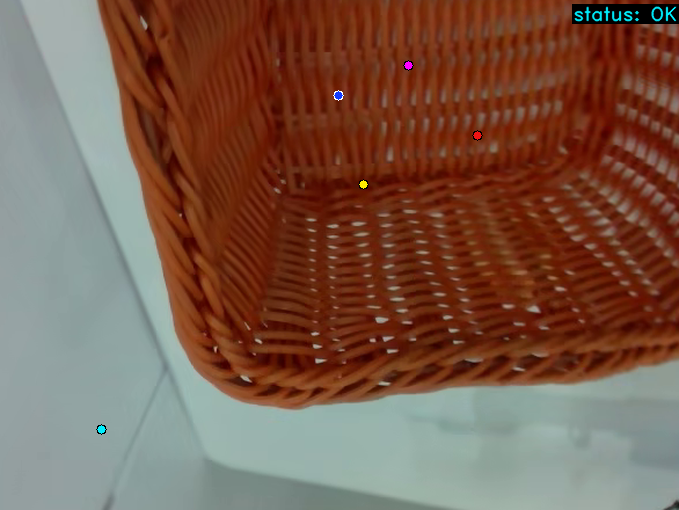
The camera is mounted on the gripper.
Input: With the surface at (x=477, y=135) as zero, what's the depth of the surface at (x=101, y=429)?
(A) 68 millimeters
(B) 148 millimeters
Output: (B) 148 millimeters
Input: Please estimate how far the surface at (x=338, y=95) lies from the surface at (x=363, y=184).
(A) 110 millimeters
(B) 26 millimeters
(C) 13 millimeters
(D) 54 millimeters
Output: (D) 54 millimeters
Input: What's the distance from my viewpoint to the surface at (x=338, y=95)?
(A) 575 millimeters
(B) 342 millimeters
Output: (B) 342 millimeters
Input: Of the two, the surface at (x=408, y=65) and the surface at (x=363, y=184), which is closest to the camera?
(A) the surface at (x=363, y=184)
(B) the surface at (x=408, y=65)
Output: (B) the surface at (x=408, y=65)
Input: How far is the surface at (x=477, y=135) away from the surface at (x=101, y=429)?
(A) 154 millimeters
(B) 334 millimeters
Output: (B) 334 millimeters
